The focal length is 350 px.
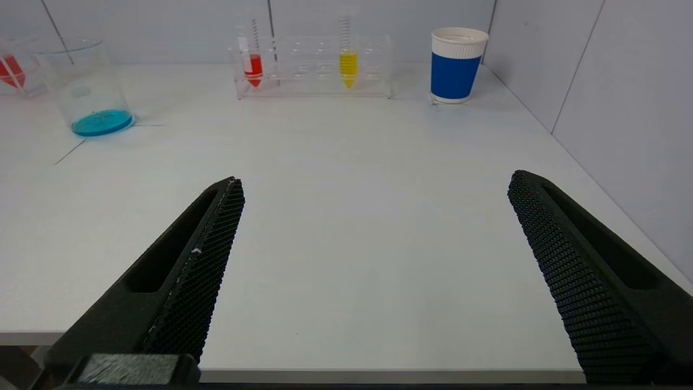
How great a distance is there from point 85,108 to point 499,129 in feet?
1.711

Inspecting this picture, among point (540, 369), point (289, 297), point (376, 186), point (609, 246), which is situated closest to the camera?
point (609, 246)

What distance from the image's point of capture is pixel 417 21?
63.4 centimetres

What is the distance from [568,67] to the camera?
1.343 ft

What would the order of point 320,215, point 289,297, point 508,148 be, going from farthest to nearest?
point 508,148
point 320,215
point 289,297

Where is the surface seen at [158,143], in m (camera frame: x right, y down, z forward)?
(-0.236, -0.070, 0.434)

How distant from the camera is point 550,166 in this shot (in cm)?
38.8

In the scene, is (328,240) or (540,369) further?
(328,240)

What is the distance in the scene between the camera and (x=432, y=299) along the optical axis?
0.251 metres

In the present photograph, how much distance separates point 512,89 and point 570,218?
0.533m

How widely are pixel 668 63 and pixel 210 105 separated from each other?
0.520 metres

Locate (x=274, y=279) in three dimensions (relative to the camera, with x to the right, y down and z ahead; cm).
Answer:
(-5.6, 6.0, 26.6)

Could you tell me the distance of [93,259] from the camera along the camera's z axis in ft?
0.929

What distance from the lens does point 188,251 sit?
3.41 inches

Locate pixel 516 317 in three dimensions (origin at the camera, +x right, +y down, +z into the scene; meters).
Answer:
(0.114, 0.080, 0.239)

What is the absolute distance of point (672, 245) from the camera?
0.276 metres

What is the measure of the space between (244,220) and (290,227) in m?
0.044

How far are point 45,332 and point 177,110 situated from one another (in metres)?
0.356

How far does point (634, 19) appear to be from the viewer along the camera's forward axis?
313mm

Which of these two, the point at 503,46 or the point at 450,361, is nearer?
the point at 450,361

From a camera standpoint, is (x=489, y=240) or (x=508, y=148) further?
(x=508, y=148)

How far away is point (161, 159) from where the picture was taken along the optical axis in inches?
15.89

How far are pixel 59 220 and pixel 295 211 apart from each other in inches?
8.54
